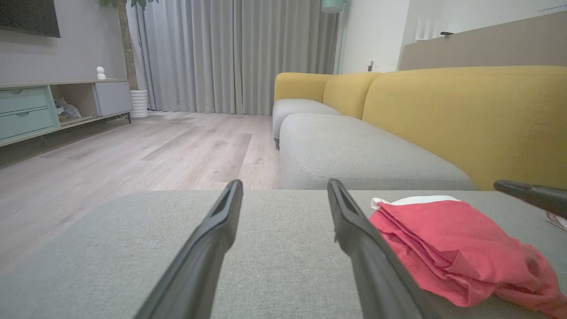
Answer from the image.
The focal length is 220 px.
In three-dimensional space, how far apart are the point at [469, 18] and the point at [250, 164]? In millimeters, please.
1690 millimeters
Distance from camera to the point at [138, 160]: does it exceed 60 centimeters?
yes
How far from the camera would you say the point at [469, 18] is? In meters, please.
1.283 meters
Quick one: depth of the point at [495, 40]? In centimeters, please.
91.8 centimeters
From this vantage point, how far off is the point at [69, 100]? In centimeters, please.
195.0 centimeters
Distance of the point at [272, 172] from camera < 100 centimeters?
no
